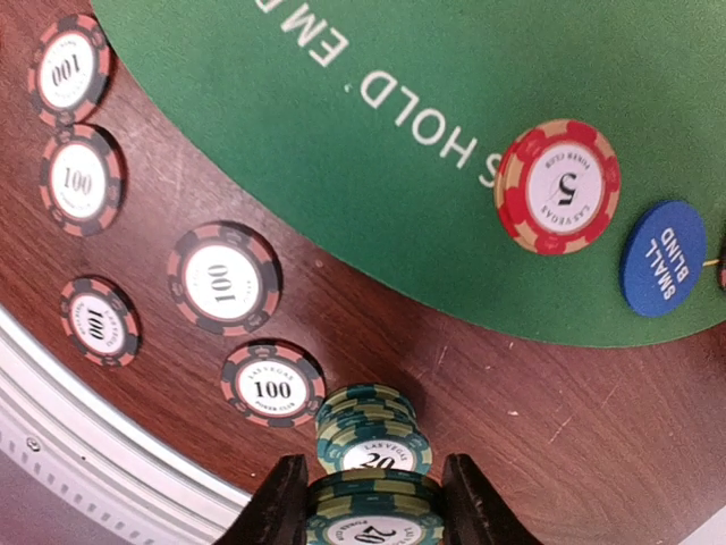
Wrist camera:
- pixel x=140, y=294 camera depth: 123 mm
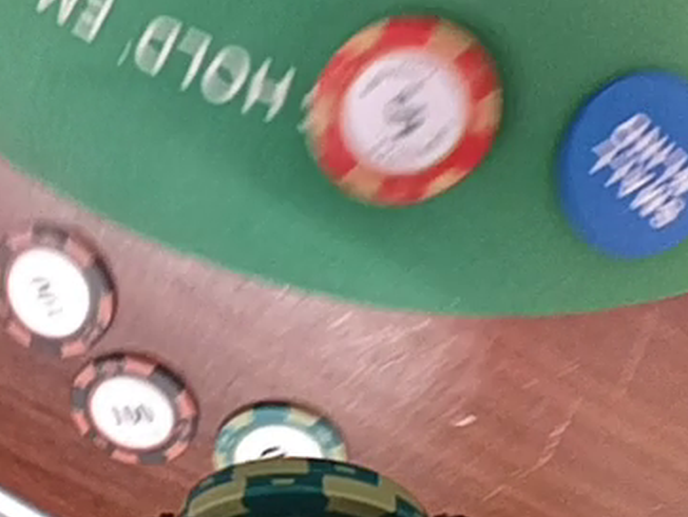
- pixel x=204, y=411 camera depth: 189 mm
